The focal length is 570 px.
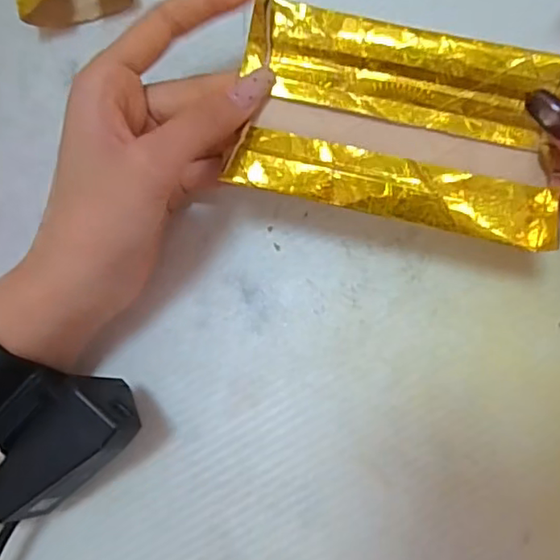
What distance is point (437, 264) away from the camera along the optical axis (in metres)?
0.268

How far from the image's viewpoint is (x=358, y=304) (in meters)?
0.270

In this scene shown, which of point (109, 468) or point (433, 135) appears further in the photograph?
point (109, 468)

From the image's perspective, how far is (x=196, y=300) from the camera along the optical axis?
0.914 ft

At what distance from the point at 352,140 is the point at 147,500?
0.188m

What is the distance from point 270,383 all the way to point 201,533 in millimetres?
76

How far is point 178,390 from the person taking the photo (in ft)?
0.890

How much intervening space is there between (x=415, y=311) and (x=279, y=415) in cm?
8.0

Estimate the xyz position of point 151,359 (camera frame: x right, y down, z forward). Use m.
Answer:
(-0.062, 0.039, 0.274)

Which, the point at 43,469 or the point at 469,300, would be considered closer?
the point at 43,469

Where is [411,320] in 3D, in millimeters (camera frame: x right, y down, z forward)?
(61, 20, 265)

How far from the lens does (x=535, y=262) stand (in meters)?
0.263

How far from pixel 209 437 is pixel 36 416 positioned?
77 millimetres

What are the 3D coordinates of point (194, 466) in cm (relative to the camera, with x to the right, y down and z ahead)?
(-4.0, 8.9, 26.6)

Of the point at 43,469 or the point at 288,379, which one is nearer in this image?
the point at 43,469

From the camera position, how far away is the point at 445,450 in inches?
9.95

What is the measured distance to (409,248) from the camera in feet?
0.891

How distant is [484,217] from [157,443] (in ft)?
0.583

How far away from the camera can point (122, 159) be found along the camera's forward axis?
0.215 metres

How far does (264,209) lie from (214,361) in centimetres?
7.7

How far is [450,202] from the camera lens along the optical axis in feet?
0.739
